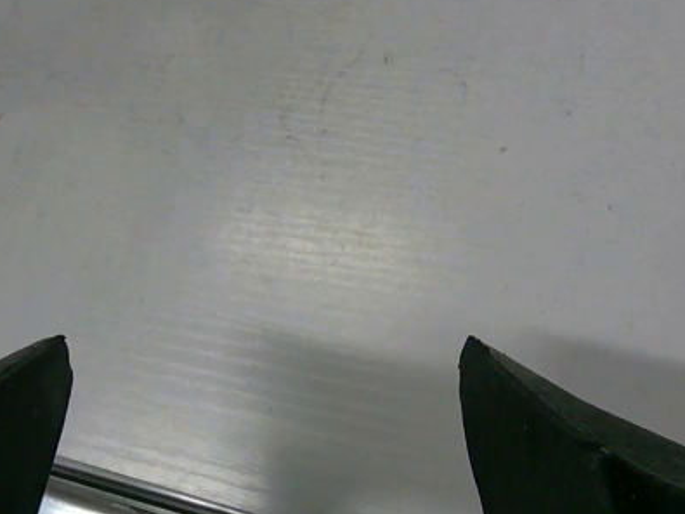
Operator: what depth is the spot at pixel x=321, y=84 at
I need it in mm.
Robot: 211 mm or so.
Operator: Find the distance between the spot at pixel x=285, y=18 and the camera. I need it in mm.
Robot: 220 mm.
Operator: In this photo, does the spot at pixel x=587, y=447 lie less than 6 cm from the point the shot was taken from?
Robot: No.
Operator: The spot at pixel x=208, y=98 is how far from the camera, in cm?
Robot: Looks like 22 cm.
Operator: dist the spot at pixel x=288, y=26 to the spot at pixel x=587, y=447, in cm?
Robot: It's about 17 cm.
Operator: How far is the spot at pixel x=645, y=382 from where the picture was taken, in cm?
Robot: Roughly 17 cm.
